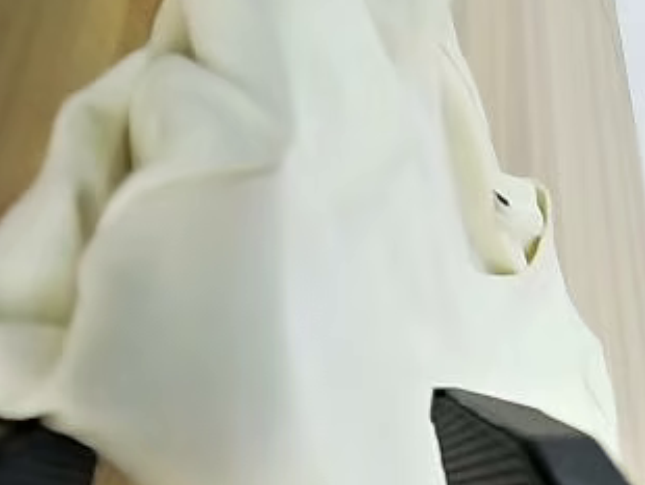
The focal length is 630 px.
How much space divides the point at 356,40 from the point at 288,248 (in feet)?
0.279

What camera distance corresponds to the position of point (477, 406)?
0.091m

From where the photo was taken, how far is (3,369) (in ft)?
0.242

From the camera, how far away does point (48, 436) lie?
0.222 ft

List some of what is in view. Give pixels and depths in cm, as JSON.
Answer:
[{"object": "T-shirt", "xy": [300, 300], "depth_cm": 14.7}]

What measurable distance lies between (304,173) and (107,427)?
3.96 inches

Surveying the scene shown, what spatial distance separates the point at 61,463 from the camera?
0.069m

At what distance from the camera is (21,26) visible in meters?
0.114

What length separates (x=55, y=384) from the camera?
0.243ft

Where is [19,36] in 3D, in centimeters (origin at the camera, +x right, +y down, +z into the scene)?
(-5.4, -3.7, 11.3)

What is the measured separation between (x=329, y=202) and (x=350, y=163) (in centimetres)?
2.0

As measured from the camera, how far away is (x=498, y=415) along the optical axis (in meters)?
0.087

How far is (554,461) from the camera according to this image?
0.070 metres

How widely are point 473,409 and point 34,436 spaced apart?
5.9cm

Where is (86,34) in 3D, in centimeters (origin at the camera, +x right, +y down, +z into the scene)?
(-4.7, -4.2, 13.0)
